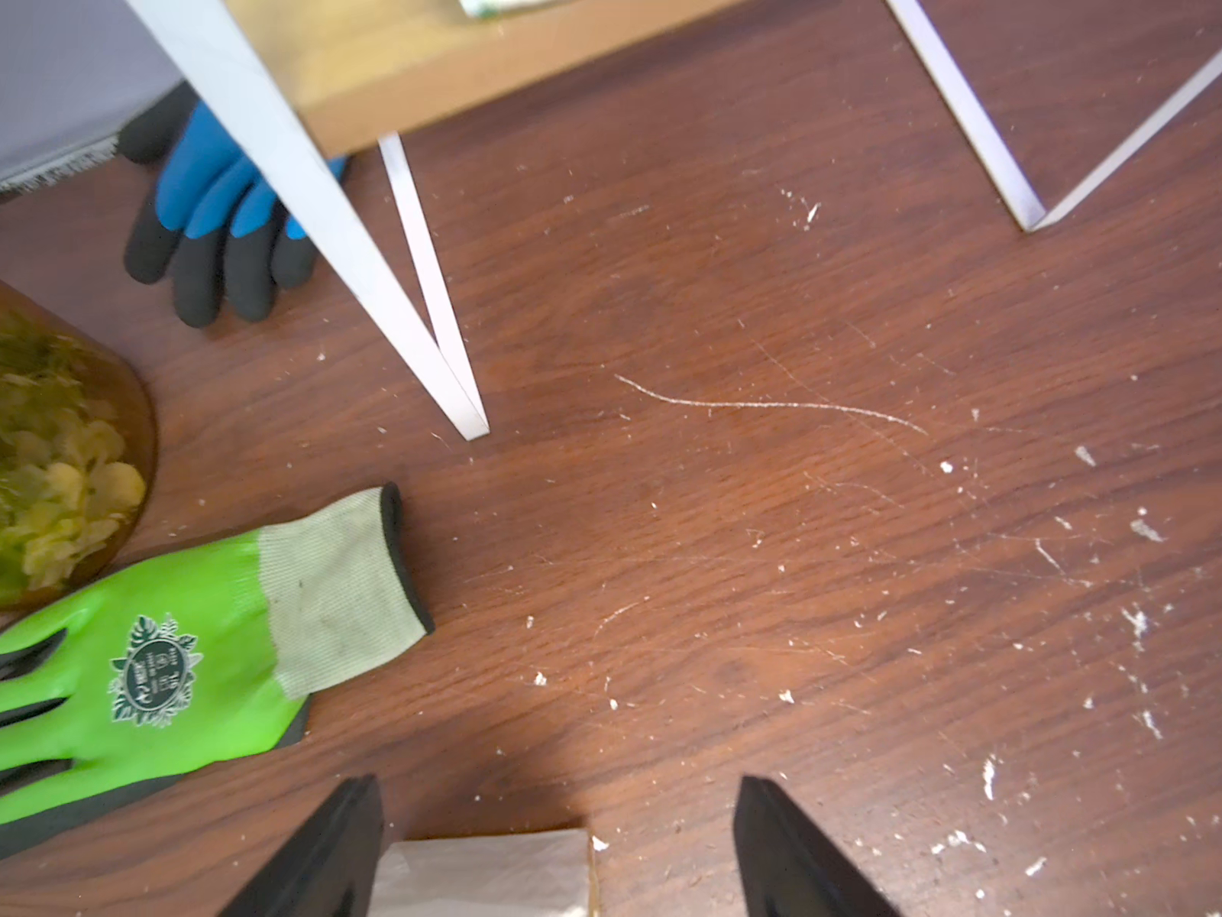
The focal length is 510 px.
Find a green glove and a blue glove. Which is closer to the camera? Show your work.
Green glove: at (172, 666), depth ≈ 22.8 cm
Blue glove: at (212, 227), depth ≈ 25.9 cm
Comparison: 22.8 < 25.9
Answer: green glove
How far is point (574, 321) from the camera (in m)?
0.259
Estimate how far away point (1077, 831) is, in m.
0.200
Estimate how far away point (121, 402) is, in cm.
24.9
